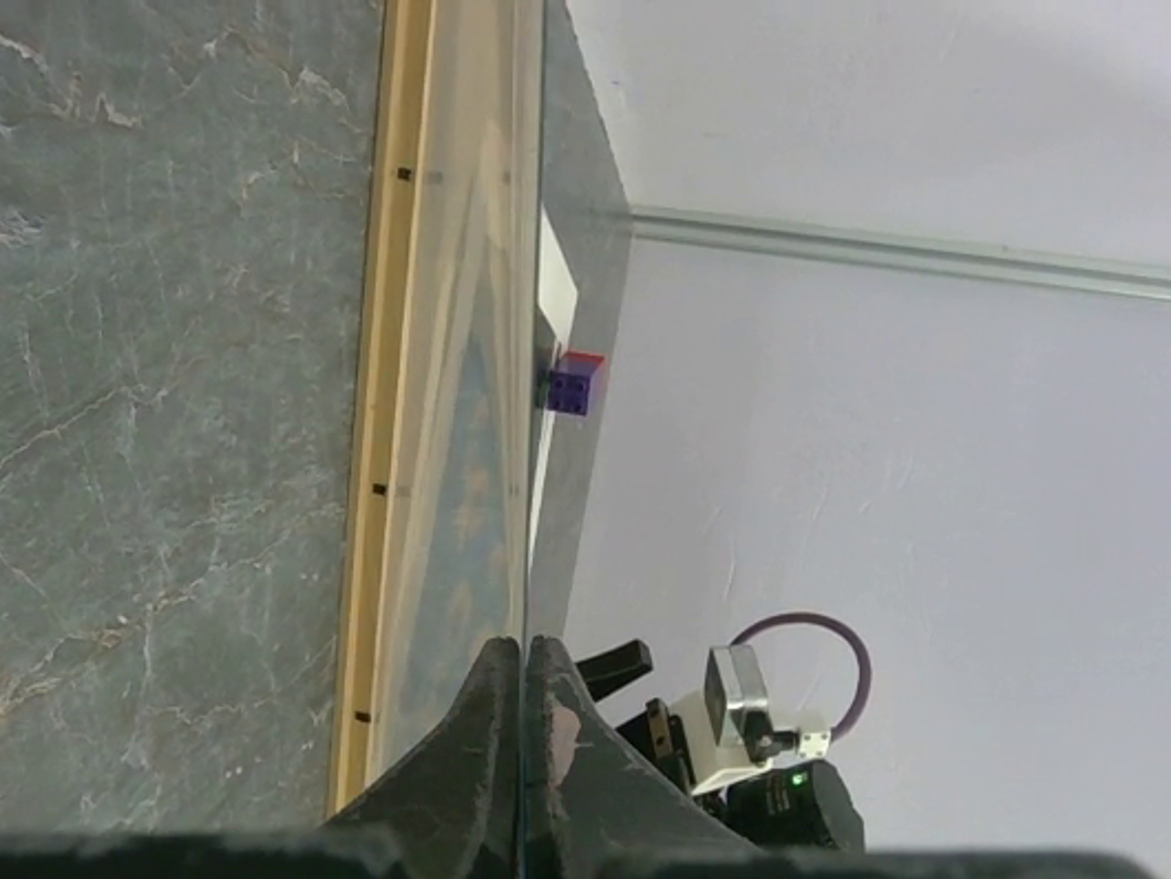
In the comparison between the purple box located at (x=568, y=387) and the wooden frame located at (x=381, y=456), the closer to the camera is the wooden frame.
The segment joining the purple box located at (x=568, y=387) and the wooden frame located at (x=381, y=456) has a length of 34.7 centimeters.
